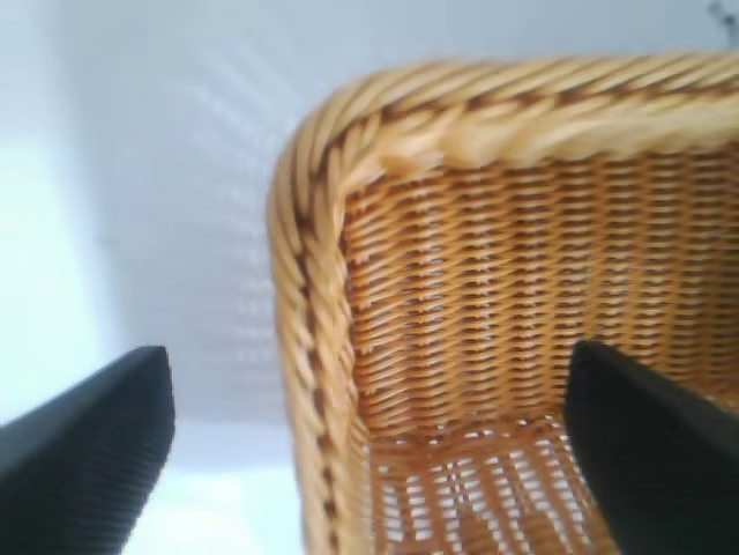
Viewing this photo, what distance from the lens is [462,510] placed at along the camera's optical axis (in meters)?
0.26

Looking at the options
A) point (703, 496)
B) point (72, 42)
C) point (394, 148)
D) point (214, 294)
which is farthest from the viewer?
point (214, 294)

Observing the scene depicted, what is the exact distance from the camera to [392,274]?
243 millimetres

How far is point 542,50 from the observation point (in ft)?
0.82

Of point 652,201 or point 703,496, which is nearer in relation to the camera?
point 703,496

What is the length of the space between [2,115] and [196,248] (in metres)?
0.08

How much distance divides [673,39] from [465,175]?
11.6 centimetres

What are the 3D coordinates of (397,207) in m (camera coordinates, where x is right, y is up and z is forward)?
(0.008, 0.021, 0.235)

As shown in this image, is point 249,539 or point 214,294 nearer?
point 214,294

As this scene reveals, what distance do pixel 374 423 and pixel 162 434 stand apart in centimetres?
15.7

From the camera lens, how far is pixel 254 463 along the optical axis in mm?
271

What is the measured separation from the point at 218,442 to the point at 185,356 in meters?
0.04

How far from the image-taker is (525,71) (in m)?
0.17

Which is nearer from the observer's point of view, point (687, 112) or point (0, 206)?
point (687, 112)

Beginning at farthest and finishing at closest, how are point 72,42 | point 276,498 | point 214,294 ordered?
1. point 276,498
2. point 214,294
3. point 72,42

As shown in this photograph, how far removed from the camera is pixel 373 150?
0.16 m

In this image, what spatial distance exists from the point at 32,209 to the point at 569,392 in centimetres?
19.7

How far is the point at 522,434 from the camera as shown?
28.4 centimetres

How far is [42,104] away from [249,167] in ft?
0.24

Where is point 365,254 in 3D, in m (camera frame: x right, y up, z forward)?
(-0.004, 0.003, 0.238)

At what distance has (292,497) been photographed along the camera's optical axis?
28.1 cm

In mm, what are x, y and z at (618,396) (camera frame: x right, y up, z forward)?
(41, -23, 102)

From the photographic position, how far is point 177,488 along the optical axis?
0.27m
